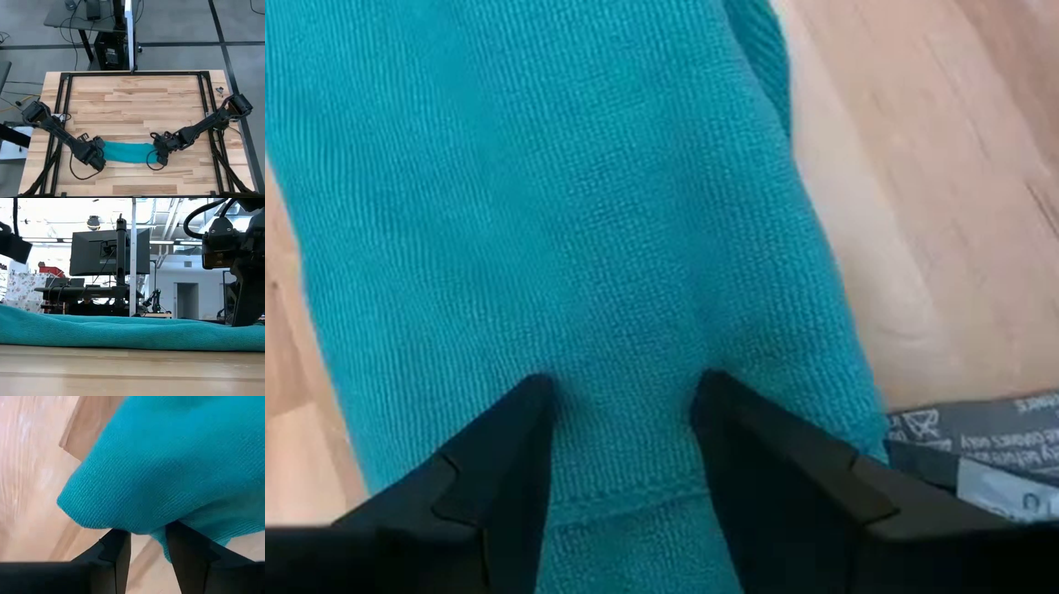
The distance from the fingertips to the white care tag seen at <1022, 498> is 6.6 cm.
